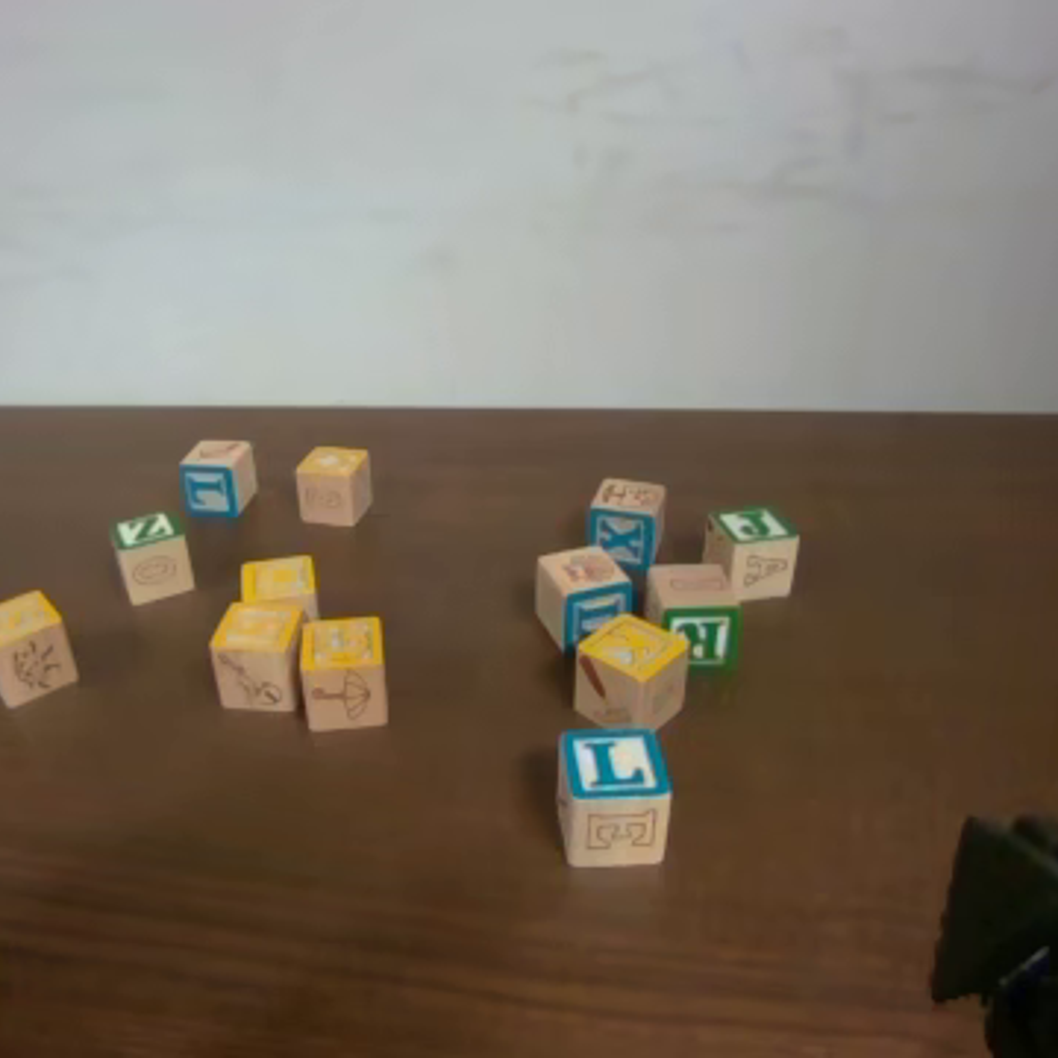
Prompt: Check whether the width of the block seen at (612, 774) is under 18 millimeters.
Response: No

